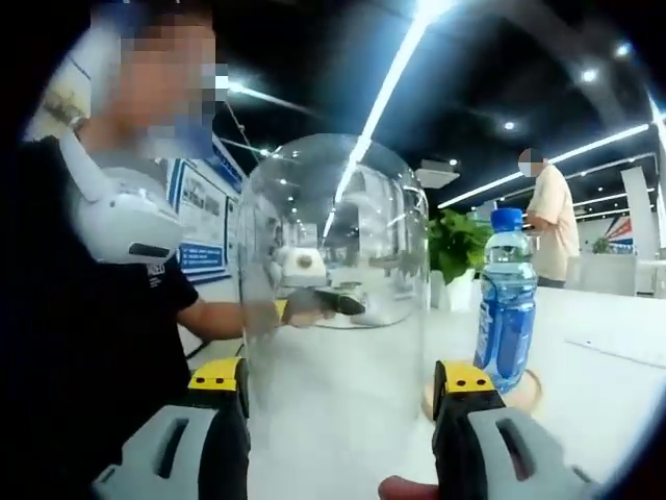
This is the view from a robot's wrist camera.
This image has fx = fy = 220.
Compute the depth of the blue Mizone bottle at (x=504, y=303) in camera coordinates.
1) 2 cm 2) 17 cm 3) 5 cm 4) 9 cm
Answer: 2)
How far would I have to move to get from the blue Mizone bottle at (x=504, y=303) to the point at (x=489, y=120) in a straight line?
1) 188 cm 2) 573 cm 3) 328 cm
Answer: 3)
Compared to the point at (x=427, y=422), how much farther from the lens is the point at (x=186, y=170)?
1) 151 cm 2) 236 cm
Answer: 1)
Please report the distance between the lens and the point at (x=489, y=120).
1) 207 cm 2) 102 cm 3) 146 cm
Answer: 1)
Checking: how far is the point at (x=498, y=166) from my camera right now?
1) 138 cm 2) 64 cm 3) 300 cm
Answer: 3)
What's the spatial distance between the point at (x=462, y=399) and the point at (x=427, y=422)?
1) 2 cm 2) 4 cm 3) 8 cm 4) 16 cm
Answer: 4)
